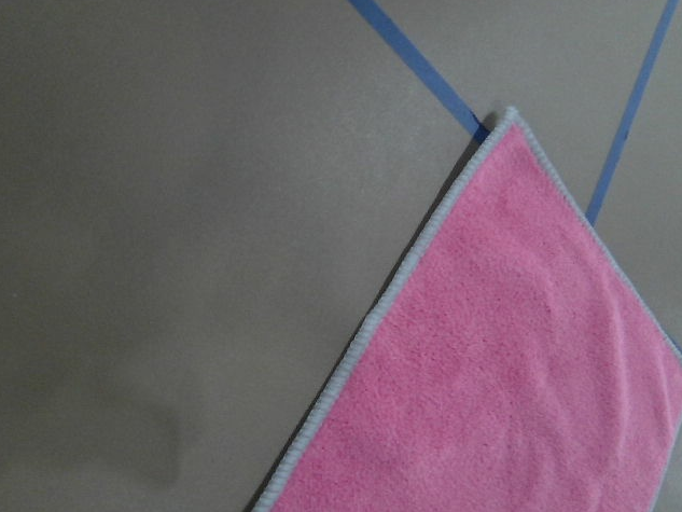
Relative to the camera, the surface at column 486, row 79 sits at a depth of 9.6 in.
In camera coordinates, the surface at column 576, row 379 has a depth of 10.6 in.
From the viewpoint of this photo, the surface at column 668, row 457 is 12.6 in away.
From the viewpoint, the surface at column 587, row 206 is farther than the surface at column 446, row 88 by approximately 2.1 in.
